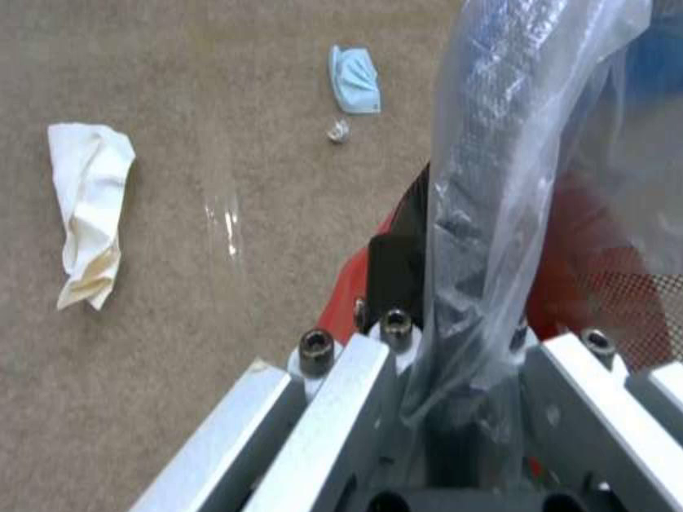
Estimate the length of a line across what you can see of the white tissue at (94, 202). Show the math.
Physical size ≈ 20.6 cm
Edges: (90, 125), (100, 307)
Apparent size = √((100 − 90)² + (307 − 125)²) = 182 px
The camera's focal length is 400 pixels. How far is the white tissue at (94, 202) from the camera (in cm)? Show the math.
Depth = focal length × physical size ÷ apparent size = 400 × 20.6 ÷ 182 = 45.3 cm
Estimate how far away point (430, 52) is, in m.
0.791
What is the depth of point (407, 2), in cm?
86.0
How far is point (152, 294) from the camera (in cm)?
46.4
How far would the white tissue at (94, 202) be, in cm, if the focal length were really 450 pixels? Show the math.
Depth = focal length × physical size ÷ apparent size = 450 × 20.6 ÷ 182 = 50.9 cm
